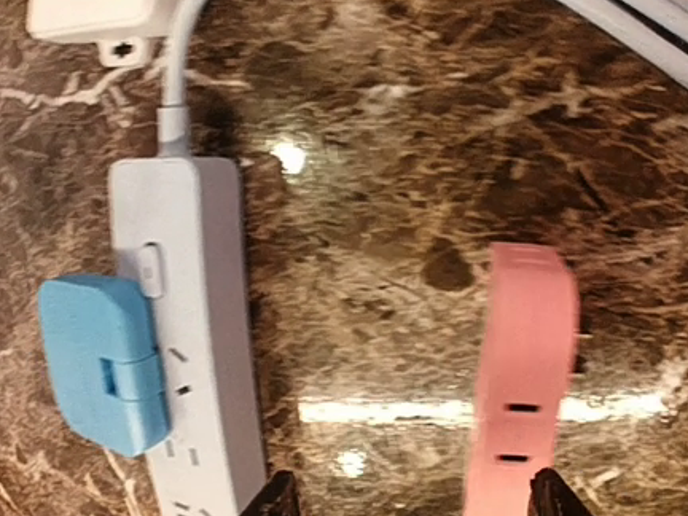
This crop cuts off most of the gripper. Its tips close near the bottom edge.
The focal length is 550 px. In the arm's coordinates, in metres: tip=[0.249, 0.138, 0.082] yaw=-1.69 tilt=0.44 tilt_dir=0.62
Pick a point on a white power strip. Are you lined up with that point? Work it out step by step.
White power strip: pixel (177, 211)
Spot straight below the gripper: (488, 355)
Offset right in the picture ≈ -0.094 m
Offset up in the picture ≈ 0.046 m
Picture right, in the arm's axes = (cos(yaw), sin(yaw)) = (cos(-1.69), sin(-1.69)) = (-0.119, -0.993)
Picture up, in the arm's axes = (-sin(yaw), cos(yaw)) = (0.993, -0.119)
Move = offset right × picture right + offset up × picture up = -0.094 × (-0.119, -0.993) + 0.046 × (0.993, -0.119) = (0.057, 0.088) m
Target = tip + move = (0.249, 0.138) + (0.057, 0.088) = (0.306, 0.226) m
Length of the move = √(0.057² + 0.088²) = 0.105 m
Lined up (within 0.02 m)? 0.105 ≥ 0.02, so no
